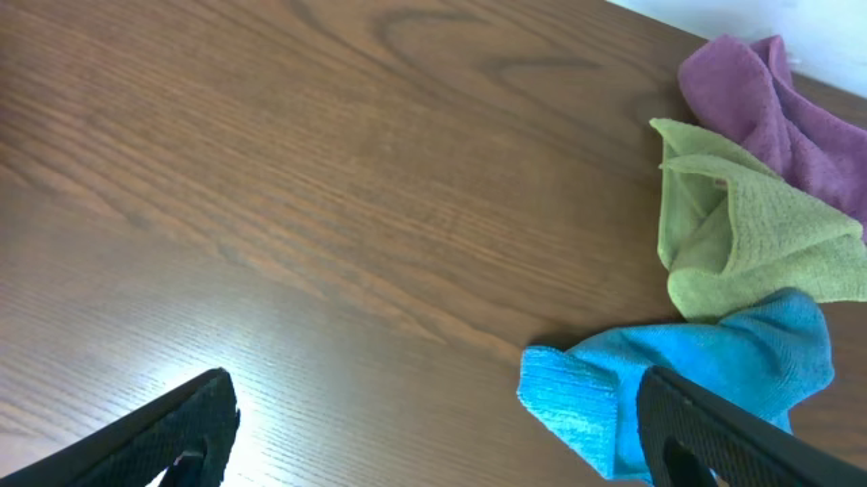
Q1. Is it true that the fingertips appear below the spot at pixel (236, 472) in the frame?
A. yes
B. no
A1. B

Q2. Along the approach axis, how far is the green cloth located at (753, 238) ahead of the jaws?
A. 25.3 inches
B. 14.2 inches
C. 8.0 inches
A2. C

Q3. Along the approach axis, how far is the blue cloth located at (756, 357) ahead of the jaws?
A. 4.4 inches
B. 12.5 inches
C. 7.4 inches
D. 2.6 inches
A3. C

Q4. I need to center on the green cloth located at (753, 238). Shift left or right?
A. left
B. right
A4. B

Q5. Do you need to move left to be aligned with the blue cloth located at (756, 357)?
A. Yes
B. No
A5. B

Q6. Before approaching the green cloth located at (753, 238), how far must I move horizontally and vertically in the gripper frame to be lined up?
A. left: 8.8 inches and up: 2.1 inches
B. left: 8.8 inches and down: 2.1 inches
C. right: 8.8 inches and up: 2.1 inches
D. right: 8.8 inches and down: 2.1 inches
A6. D

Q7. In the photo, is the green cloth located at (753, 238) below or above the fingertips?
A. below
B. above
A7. B

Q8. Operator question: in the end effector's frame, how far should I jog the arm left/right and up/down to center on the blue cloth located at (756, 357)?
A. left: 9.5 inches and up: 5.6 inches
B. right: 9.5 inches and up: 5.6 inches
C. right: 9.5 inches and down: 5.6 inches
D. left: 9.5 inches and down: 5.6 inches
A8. C

